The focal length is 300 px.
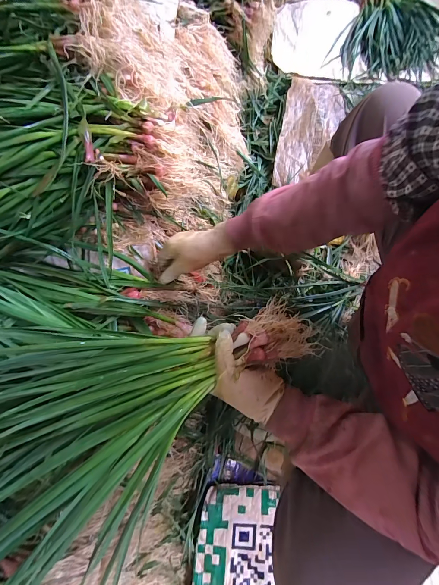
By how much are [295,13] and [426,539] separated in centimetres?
170.4

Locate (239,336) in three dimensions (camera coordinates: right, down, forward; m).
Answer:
(0.025, 0.051, 0.358)

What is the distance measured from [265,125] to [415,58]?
66.6 cm

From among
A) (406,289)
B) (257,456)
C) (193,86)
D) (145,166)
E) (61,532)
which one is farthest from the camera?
(257,456)

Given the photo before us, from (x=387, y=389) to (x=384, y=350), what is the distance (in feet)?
0.13

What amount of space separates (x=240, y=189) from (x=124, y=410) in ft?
2.13

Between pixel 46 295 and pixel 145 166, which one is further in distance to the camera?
pixel 46 295

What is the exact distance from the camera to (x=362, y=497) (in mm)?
286

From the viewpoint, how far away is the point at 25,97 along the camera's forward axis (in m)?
0.45

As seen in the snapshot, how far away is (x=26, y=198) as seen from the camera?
0.46m

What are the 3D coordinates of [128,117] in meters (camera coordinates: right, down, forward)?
(-0.140, -0.274, 0.458)

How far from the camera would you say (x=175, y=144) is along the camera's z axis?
472 millimetres

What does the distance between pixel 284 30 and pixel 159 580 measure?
176.2 cm

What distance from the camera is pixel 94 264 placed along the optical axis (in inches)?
21.29

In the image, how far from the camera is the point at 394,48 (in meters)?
1.02

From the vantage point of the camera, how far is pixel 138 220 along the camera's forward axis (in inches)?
21.18

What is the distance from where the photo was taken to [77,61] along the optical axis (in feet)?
1.46

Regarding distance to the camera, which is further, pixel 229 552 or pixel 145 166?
pixel 229 552

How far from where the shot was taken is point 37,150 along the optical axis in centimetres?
43.7

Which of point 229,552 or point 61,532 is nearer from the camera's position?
point 61,532

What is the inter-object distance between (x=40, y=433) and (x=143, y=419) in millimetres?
120

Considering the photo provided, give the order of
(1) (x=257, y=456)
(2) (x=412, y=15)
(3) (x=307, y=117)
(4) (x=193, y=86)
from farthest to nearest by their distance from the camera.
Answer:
(2) (x=412, y=15)
(3) (x=307, y=117)
(1) (x=257, y=456)
(4) (x=193, y=86)

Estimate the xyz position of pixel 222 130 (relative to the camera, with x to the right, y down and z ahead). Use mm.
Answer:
(7, -361, 639)
